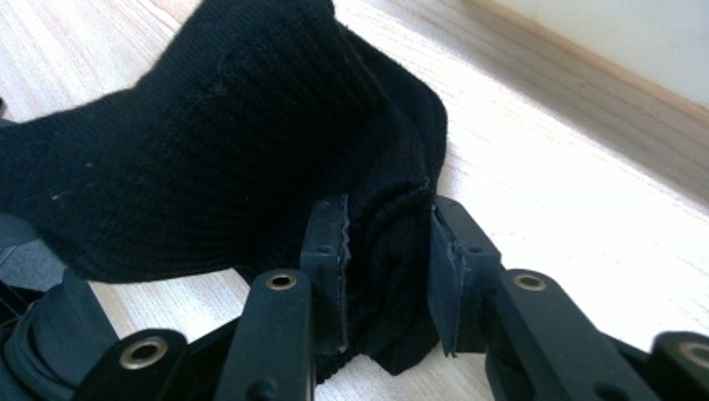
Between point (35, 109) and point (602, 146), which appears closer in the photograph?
point (602, 146)

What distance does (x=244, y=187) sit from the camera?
3.20 inches

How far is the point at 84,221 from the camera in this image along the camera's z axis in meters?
0.073

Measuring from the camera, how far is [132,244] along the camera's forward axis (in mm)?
68

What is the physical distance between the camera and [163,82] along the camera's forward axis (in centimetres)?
6.3

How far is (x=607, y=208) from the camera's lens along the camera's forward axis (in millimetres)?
110

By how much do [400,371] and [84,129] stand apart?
9.4cm

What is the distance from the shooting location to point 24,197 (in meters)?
0.070

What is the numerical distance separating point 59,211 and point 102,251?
1.2 cm

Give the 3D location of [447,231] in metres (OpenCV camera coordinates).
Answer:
(0.021, 0.007, 0.080)

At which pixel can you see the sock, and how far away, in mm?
(234,142), 72 mm

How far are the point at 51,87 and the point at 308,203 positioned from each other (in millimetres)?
216

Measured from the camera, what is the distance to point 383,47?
0.150 metres

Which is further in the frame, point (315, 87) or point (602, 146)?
point (602, 146)

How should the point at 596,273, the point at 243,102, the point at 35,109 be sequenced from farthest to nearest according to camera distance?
the point at 35,109 > the point at 596,273 > the point at 243,102

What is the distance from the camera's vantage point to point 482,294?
71 millimetres

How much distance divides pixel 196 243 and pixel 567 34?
0.130 meters

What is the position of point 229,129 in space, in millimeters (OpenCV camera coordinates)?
(-24, -14, 69)
